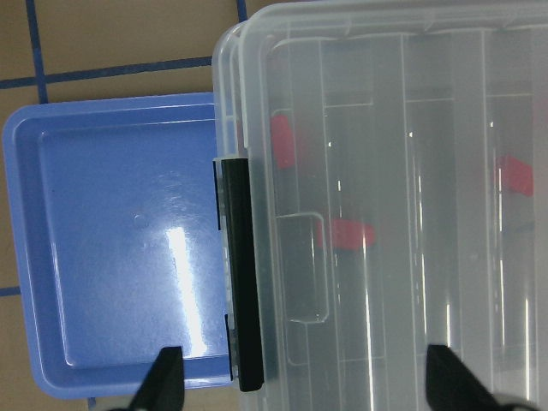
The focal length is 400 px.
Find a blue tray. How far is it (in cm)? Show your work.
Position in the image: (118, 248)
Opposite edges: (106, 100), (127, 392)
Apparent span = √((127 − 106)² + (392 − 100)²) = 293 px
True span ≈ 33.3 cm
Distance from the camera = focal length × true span ÷ apparent span = 400 × 33.3 ÷ 293 = 45.5 cm
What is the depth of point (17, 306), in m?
0.470
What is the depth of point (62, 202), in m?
0.461
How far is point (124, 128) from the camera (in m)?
0.457
